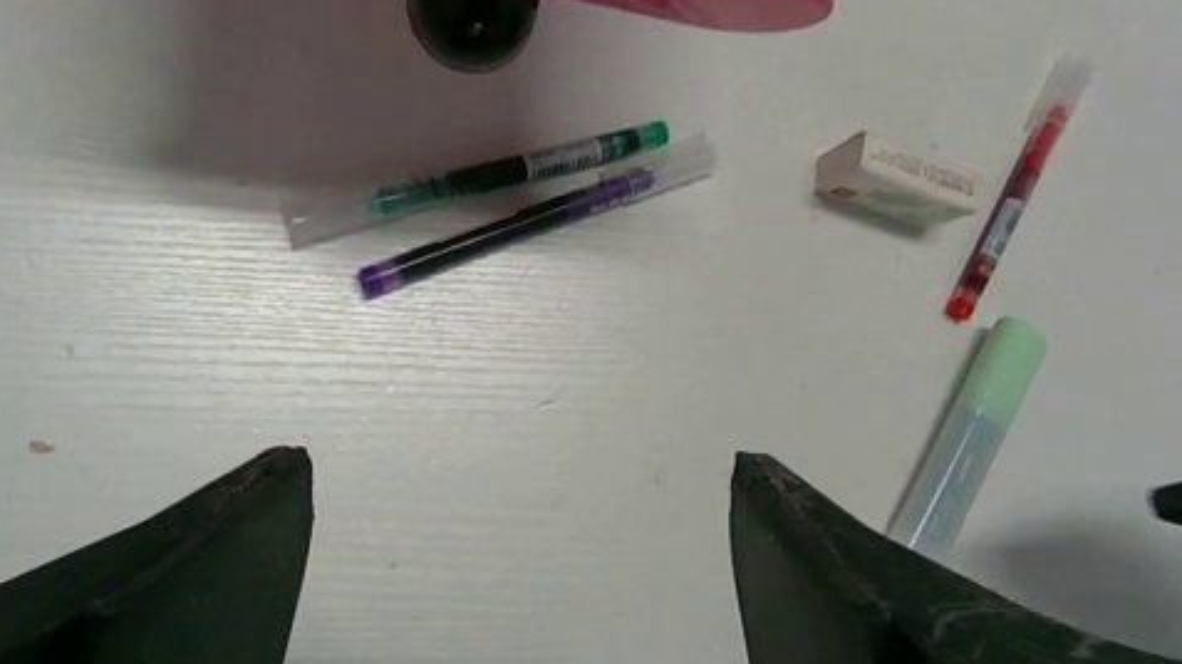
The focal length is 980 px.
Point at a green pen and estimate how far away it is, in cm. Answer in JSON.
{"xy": [335, 211], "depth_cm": 32.1}
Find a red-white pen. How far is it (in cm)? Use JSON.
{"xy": [1074, 70], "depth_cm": 43.7}
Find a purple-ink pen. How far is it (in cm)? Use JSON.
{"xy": [687, 162], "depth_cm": 36.2}
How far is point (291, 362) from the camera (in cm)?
31.3
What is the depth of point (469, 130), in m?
0.342
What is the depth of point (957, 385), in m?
0.395
